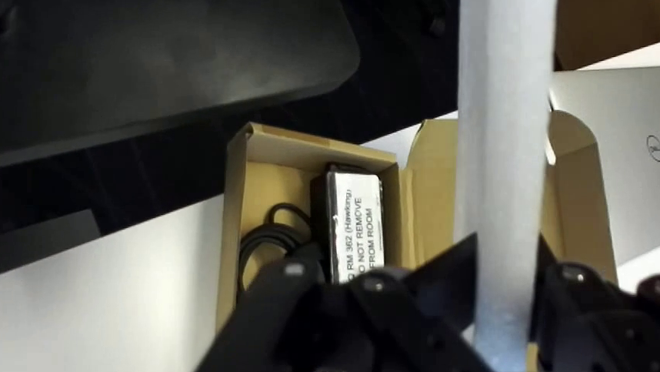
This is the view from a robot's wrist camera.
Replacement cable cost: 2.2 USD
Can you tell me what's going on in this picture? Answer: A robot's wrist or gripper camera looks down at a white table with an open cardboard box holding a black device and cable, with a blurry pale pole in front and dark and silver equipment around it.
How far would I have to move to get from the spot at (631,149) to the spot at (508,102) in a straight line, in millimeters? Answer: 685
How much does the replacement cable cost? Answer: 2.2 USD
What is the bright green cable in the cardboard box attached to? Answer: The cable is black, not green, and I can't see clearly what it's attached to.
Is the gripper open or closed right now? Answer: I can't tell clearly from this view.
